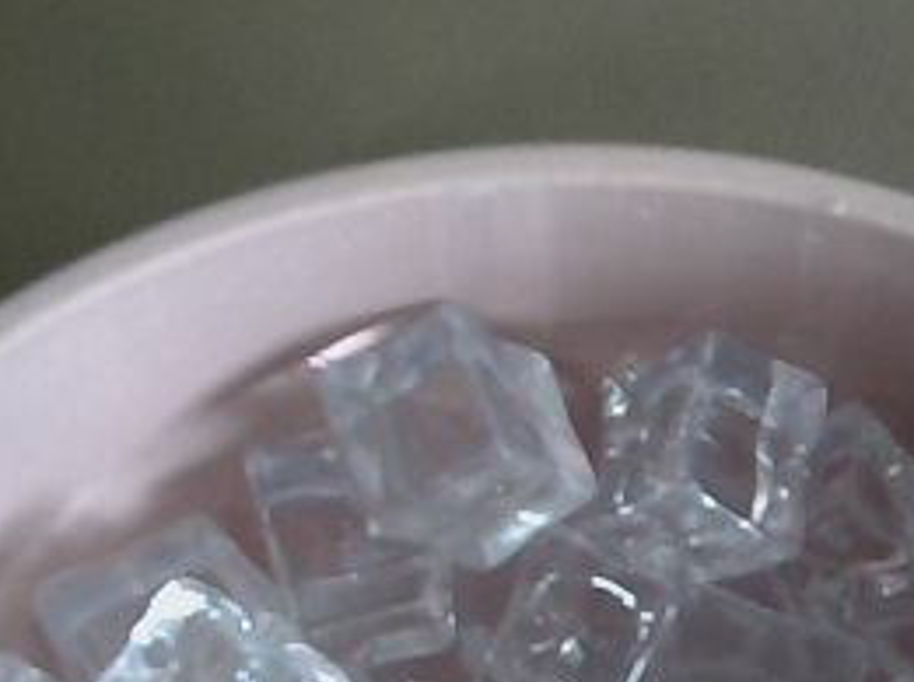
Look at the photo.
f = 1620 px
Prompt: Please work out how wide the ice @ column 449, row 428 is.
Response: 2.5 cm

